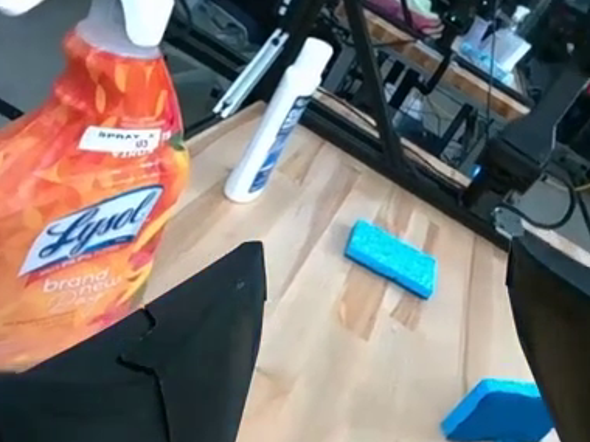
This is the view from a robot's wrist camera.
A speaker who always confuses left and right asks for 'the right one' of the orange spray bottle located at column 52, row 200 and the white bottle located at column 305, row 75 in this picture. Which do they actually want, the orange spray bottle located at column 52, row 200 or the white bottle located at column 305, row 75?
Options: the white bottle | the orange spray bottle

the orange spray bottle

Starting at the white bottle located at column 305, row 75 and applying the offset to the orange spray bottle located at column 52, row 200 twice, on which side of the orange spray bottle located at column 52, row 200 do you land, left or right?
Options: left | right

left

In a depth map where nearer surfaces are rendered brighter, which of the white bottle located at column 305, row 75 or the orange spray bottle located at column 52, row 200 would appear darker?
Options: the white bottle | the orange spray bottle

the white bottle

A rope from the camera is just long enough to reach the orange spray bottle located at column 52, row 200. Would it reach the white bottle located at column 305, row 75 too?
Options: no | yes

no

